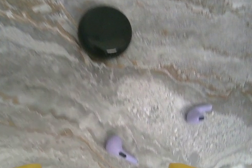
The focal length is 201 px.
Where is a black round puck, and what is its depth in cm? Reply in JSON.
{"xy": [104, 33], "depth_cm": 17.4}
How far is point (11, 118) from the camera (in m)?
0.168
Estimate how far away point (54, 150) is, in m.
0.171
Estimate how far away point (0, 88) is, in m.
0.169
